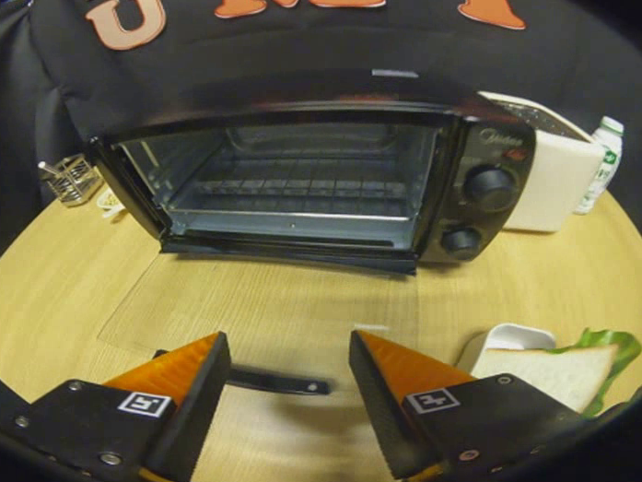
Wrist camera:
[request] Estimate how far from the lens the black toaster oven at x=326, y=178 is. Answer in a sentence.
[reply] In this image, the depth of the black toaster oven at x=326, y=178 is roughly 39.0 cm.
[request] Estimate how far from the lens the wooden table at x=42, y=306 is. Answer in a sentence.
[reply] In this image, the depth of the wooden table at x=42, y=306 is roughly 32.4 cm.
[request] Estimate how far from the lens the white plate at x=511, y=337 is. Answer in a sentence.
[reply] In this image, the depth of the white plate at x=511, y=337 is roughly 23.0 cm.
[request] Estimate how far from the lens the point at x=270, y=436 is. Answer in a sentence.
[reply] In this image, the depth of the point at x=270, y=436 is roughly 21.1 cm.
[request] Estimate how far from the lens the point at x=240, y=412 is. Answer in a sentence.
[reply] In this image, the depth of the point at x=240, y=412 is roughly 22.8 cm.
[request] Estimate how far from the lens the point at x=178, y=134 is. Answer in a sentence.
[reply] In this image, the depth of the point at x=178, y=134 is roughly 22.0 cm.
